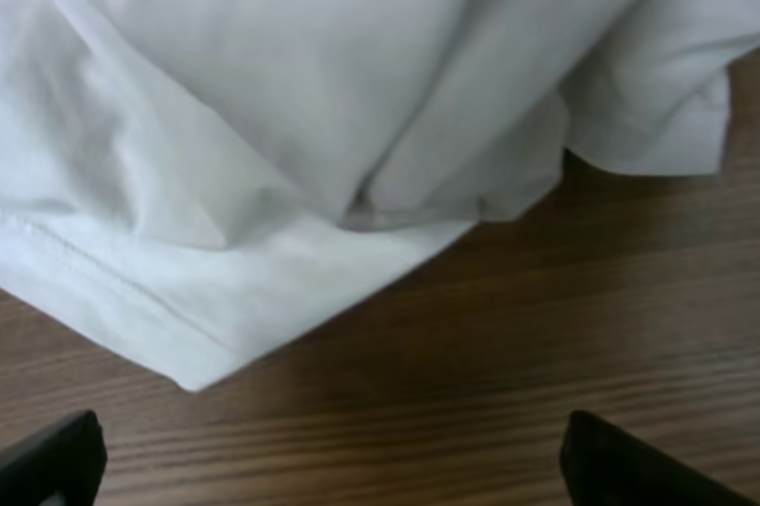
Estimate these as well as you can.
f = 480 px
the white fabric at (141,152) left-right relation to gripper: Left.
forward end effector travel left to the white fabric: 8.0 centimetres.
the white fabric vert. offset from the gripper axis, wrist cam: 3.9 centimetres up.
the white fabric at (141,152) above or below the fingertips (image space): Above.
